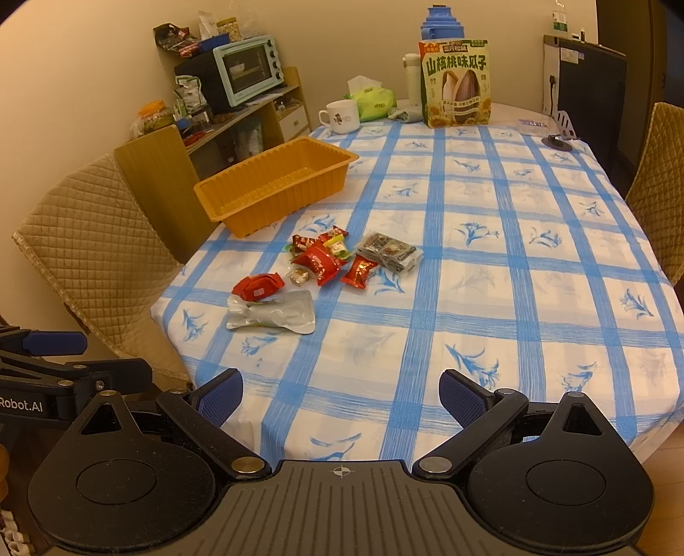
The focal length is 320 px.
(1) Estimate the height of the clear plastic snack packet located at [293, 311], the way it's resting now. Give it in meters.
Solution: 0.025 m
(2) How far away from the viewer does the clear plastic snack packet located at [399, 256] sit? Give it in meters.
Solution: 0.390 m
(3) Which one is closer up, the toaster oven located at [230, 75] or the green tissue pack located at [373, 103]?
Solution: the green tissue pack
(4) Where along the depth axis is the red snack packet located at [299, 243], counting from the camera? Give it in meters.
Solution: 0.439 m
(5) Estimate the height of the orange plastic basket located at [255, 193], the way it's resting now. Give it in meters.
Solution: 0.065 m
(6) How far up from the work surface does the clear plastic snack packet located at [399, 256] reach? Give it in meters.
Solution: 0.022 m
